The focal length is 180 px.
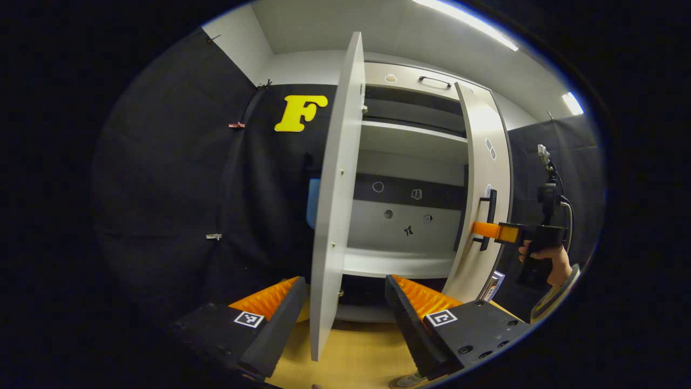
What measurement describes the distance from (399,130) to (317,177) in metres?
0.534

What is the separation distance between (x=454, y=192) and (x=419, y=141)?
33.8 cm

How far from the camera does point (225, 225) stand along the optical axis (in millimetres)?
816

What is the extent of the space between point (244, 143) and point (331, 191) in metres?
0.939

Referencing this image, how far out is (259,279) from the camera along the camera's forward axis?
0.868 m

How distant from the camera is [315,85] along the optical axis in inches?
34.80

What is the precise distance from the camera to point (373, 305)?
1.639ft

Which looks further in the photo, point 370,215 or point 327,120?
point 327,120

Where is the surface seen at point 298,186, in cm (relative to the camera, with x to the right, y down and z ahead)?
(-24.1, -6.8, 87.6)

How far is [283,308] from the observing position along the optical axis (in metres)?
0.086

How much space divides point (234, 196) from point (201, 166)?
277 mm

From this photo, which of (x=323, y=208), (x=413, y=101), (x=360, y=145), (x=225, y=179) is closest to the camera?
(x=323, y=208)

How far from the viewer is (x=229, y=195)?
32.17 inches

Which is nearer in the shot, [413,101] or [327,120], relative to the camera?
[413,101]

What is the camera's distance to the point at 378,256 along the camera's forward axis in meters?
0.550

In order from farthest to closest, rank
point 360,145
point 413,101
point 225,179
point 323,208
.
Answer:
point 225,179 → point 360,145 → point 413,101 → point 323,208

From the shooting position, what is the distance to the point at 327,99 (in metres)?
0.896

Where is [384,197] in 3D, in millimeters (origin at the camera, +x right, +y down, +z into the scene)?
(162, -3, 683)

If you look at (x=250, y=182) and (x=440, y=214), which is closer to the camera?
(x=440, y=214)

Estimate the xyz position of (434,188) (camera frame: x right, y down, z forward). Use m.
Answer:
(0.384, -0.045, 0.662)

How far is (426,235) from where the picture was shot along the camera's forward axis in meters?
0.666

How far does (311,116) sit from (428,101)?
66.1cm

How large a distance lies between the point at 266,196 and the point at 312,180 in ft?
0.852
